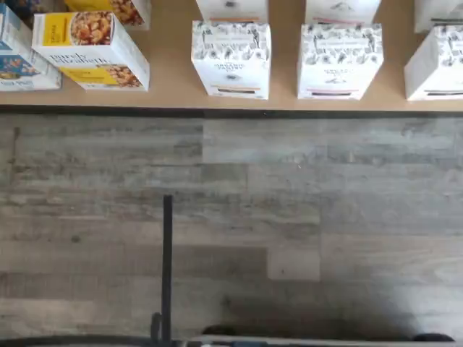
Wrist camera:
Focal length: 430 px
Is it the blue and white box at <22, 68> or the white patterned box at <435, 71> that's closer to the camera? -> white patterned box
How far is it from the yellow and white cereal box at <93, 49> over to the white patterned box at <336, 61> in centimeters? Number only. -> 38.0
